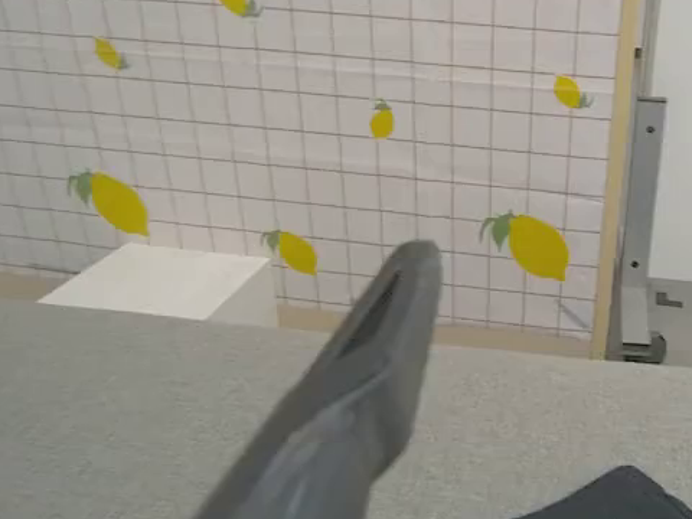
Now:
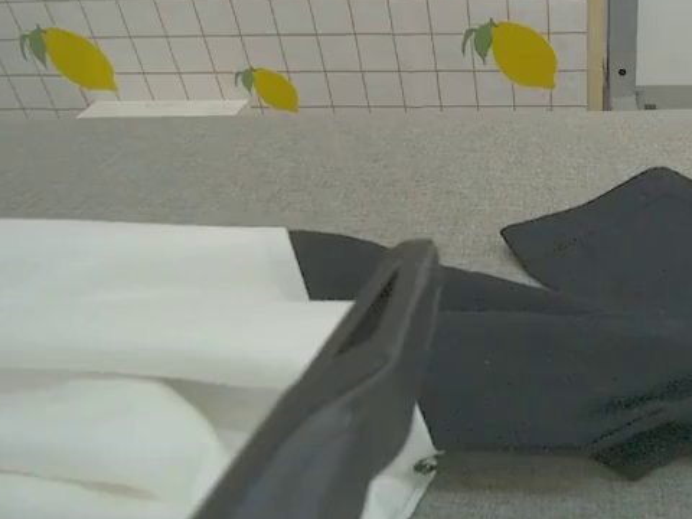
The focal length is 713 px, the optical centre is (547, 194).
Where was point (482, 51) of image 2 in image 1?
[498, 238]
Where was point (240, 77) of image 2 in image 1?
[266, 237]
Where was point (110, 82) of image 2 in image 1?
[143, 228]
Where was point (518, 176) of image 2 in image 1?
[490, 454]
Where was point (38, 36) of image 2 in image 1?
[85, 179]
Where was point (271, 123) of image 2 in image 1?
[270, 350]
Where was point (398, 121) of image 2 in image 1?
hidden
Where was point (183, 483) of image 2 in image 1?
out of view
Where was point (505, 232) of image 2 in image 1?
out of view
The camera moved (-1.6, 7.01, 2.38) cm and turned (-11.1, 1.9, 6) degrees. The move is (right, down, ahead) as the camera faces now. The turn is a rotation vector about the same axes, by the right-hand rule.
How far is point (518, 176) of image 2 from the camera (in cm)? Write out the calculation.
Match in image 1: (490, 454)
Lens distortion: small
Without the rotation = (490, 454) rotated by (11.1, -1.9, -6) degrees = (489, 312)
Shift in y = 312 - 176 = 136 px
Pixels from centre = 312 - 194 = 118 px
Depth = (focal length · move down - pixels from centre · move ahead) / shift = (713 · 7.01 - 118 · 2.38) / 136 = (4998.13 - 280.84) / 136 = 4717.29 / 136 = 34.7 cm
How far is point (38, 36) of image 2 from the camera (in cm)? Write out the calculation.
Match in image 1: (85, 179)
Lens distortion: too large to triangulate
Estimated depth ≈ 93.5 cm
